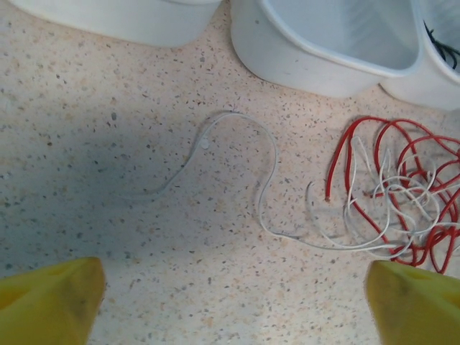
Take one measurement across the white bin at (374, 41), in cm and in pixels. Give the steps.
Physical size ≈ 15.5 cm
Edges: (235, 48), (420, 48)
Apparent size = 420 - 235 = 185 px
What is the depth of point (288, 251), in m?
0.21
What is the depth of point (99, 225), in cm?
16.5
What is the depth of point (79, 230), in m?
0.16
